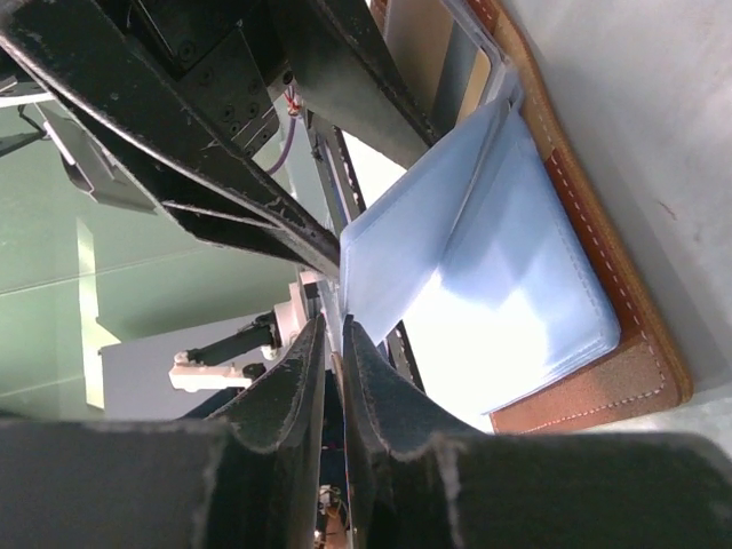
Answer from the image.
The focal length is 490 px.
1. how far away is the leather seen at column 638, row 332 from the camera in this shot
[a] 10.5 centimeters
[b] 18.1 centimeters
a
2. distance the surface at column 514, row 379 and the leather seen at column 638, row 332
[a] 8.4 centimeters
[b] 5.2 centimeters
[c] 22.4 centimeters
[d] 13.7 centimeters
b
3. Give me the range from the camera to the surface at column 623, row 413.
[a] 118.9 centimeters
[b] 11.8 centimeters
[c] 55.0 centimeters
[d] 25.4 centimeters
b
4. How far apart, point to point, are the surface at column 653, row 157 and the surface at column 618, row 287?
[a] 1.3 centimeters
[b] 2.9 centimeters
b
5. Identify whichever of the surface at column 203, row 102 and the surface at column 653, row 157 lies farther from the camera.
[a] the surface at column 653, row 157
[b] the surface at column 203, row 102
b
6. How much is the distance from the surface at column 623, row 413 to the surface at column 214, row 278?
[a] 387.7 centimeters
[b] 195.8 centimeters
b
